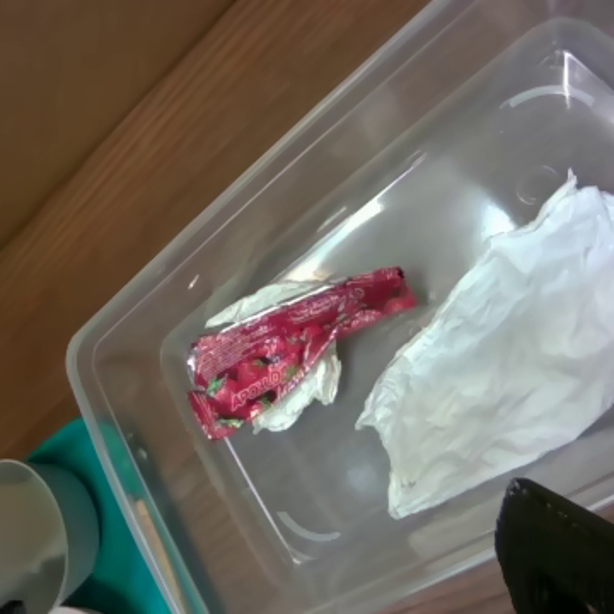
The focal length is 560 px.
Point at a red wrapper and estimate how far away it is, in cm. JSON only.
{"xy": [295, 341], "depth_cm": 30.9}
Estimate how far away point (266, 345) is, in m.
0.313
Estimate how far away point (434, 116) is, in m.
0.311
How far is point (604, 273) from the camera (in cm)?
25.8
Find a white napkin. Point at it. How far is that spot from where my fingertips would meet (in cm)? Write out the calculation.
Where the fingertips would meet: at (229, 508), depth ~ 9.5 cm
White napkin: at (543, 341), depth ~ 26.7 cm
Ahead = object depth - fingertip depth = 26.7 - 9.5 = 17.2 cm
Right of the fingertips ~ 15.2 cm
Down from the fingertips ~ -1.7 cm
Total distance = sqrt(ahead**2 + right**2 + down**2) = sqrt(17.2**2 + 15.2**2 + (-1.7)**2) = 23.0 cm
